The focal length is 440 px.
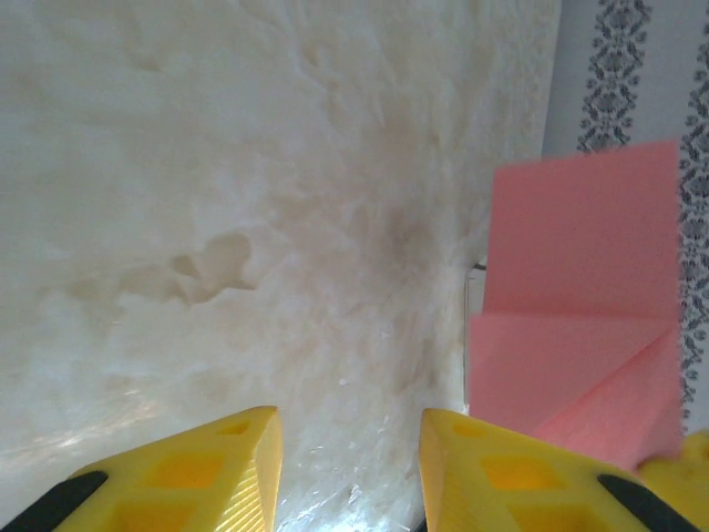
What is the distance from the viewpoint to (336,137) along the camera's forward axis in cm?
23.1

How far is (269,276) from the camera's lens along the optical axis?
205mm

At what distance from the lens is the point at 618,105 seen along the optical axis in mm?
645

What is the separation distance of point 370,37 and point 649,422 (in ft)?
0.80

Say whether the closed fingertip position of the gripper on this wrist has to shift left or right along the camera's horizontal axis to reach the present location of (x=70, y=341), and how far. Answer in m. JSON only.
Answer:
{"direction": "left", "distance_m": 0.088}

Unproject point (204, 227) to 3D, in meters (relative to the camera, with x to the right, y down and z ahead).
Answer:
(-0.056, -0.016, 0.171)

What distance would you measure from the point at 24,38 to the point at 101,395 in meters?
0.11

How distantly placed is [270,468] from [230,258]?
11.5 cm

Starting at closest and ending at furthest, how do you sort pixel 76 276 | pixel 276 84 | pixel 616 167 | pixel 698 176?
pixel 76 276 < pixel 276 84 < pixel 616 167 < pixel 698 176

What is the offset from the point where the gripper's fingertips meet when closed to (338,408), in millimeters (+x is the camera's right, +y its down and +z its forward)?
(-6, 53, 181)

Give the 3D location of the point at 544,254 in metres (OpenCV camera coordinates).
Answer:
(0.105, -0.008, 0.232)

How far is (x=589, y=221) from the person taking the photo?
224 millimetres

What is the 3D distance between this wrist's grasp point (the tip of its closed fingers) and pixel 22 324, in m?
0.10

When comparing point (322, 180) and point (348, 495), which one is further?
point (348, 495)

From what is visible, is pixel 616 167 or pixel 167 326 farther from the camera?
pixel 616 167

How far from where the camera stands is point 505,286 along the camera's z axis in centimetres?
23.8

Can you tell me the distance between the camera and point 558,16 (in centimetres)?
61.6

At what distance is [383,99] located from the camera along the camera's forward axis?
0.869 feet

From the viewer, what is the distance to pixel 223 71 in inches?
6.57

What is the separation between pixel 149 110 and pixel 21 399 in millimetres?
98

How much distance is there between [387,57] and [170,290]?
190 millimetres

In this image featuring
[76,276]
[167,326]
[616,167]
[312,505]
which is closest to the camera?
[76,276]

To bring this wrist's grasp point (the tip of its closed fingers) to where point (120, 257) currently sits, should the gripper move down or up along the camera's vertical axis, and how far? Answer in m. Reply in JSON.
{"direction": "up", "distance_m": 0.038}

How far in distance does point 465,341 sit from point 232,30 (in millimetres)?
386

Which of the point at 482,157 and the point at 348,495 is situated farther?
the point at 482,157

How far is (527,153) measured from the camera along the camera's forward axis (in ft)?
1.89

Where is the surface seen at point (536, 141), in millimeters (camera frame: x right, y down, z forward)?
(267, -181, 610)
